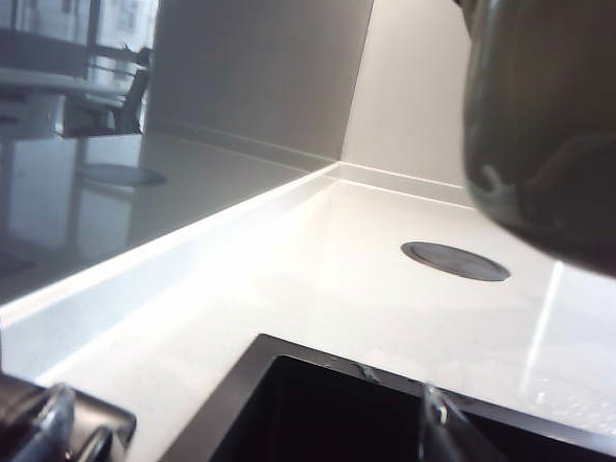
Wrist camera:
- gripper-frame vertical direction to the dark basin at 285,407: down
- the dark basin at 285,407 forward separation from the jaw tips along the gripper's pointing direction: 19.8 cm
